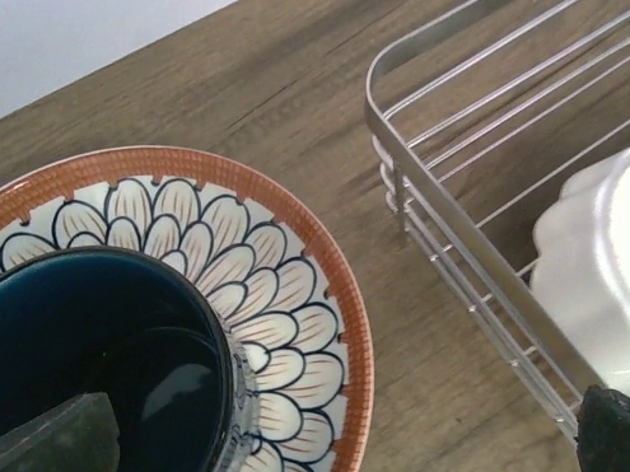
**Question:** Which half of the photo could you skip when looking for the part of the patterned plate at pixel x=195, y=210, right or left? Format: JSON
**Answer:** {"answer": "right"}

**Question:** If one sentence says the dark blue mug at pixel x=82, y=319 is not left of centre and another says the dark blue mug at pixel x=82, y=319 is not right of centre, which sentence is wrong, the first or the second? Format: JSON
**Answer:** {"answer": "the first"}

